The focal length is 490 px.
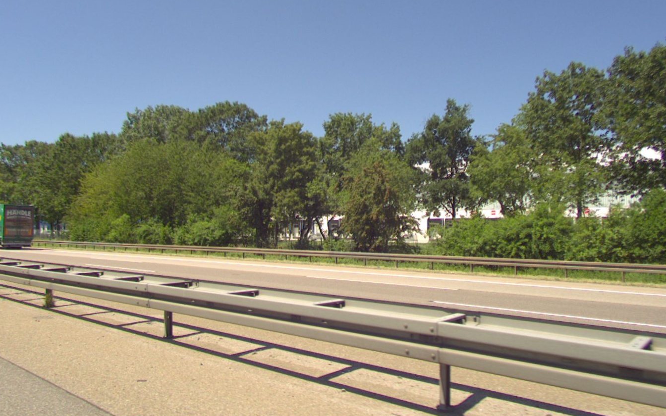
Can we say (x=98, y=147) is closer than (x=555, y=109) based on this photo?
No

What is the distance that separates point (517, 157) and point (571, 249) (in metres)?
14.1

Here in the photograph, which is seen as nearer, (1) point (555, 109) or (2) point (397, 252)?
(2) point (397, 252)

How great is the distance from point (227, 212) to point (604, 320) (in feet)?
108

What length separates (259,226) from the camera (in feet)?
117

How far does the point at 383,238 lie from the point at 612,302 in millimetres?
17429

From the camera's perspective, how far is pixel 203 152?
49.1 meters

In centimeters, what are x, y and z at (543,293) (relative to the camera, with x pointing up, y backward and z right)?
(-243, -1466, 611)

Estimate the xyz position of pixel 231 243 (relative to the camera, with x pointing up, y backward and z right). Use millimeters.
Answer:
(-2756, -39349, -8191)

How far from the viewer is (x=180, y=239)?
42240 mm

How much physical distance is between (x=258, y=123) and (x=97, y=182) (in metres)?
21.1

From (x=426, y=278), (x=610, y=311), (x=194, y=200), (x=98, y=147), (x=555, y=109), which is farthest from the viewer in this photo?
(x=98, y=147)

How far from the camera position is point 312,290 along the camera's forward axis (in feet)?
44.4

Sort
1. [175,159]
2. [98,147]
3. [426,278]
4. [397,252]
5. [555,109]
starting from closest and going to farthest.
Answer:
[426,278] < [397,252] < [555,109] < [175,159] < [98,147]

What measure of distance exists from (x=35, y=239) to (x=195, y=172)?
15.1 meters

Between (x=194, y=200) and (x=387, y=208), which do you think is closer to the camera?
(x=387, y=208)

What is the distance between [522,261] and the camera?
973 inches

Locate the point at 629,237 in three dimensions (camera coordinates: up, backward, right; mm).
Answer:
(-1248, -21541, 12529)

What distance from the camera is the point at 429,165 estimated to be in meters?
46.2

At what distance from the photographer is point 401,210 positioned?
29.6m

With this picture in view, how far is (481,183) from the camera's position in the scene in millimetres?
40728

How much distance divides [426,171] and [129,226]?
1355 inches

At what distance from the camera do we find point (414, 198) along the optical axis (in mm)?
33776
